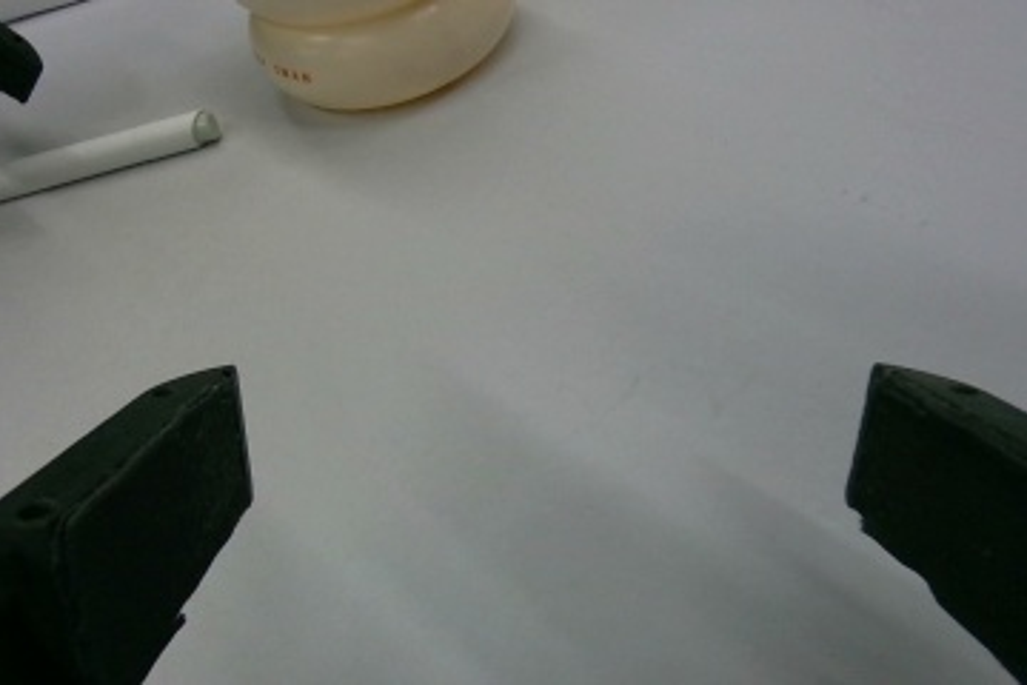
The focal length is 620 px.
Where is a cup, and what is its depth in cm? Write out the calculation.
Location: (377, 49)
Edge pixels: (258, 55), (489, 55)
Size in the image = 489 − 258 = 231 px
Actual size ≈ 8.1 cm
Depth = focal length × actual size ÷ size in the image = 620 × 8.1 ÷ 231 = 21.7 cm
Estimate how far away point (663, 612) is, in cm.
11.1
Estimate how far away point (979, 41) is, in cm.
18.4
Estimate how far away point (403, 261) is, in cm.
17.7
